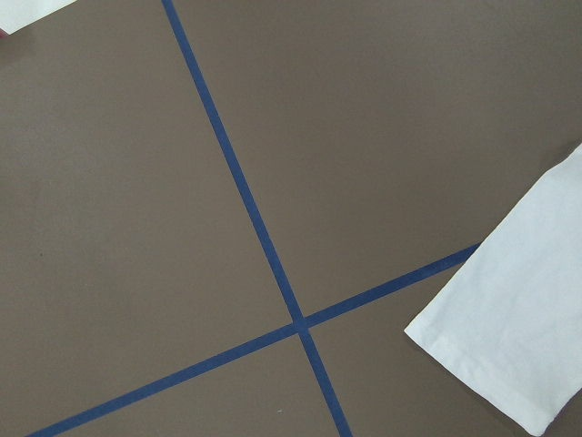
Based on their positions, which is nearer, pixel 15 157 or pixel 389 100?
pixel 389 100

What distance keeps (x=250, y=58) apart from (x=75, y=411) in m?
0.372

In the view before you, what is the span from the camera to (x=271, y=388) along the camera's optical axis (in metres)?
0.371

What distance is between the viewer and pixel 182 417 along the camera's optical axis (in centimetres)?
37.7

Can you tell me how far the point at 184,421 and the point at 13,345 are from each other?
7.23 inches

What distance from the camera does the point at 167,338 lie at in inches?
15.27

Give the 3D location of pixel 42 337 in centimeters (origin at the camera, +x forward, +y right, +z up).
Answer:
(40.2, -23.8, -11.1)

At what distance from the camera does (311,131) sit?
0.398m

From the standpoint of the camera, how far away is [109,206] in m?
0.412

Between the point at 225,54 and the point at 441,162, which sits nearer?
the point at 441,162

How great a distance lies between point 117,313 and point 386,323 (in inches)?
9.74

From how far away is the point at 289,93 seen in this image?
1.332 feet

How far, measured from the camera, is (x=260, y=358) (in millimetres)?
376

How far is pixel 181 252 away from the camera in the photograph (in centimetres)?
39.7

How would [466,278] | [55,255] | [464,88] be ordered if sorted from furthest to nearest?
[55,255] → [464,88] → [466,278]

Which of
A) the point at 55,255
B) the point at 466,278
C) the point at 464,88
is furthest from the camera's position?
the point at 55,255

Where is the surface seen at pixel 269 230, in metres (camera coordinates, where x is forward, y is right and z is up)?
(0.390, -0.020, -0.009)

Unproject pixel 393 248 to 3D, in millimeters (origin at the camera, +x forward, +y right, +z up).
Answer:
(375, 90, -24)

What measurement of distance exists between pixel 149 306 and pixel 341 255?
0.184 m

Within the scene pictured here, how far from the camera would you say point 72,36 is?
17.40 inches

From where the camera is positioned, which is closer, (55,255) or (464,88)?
(464,88)

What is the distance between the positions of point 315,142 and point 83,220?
23.8cm

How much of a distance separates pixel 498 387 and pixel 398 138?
0.228 metres
